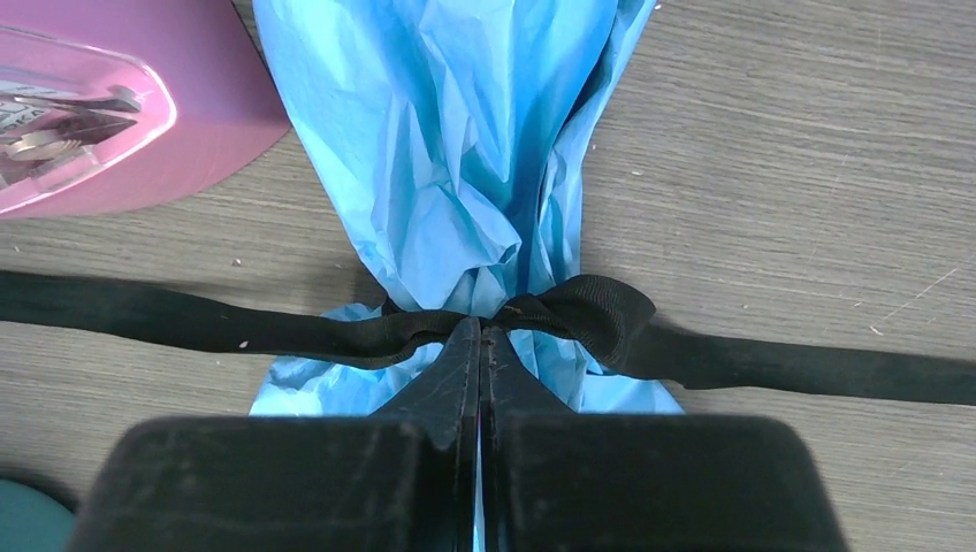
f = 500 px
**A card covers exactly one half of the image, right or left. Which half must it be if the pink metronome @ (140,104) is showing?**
Right

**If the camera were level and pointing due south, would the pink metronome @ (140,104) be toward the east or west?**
East

